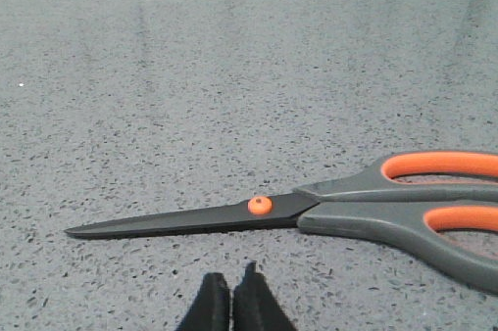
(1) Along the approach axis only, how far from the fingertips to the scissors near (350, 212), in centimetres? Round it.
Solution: 8 cm.
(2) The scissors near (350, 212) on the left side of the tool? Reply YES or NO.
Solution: NO.
